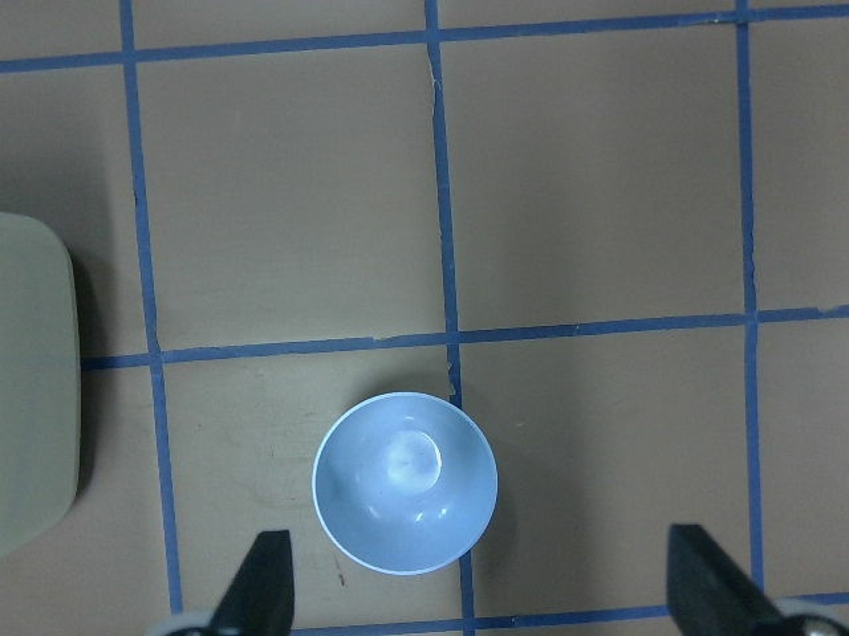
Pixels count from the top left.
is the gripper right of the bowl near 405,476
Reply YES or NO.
YES
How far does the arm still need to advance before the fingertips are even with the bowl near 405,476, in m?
0.337 meters
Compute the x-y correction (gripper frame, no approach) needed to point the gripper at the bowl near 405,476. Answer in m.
0.032 meters to the left, 0.108 meters down
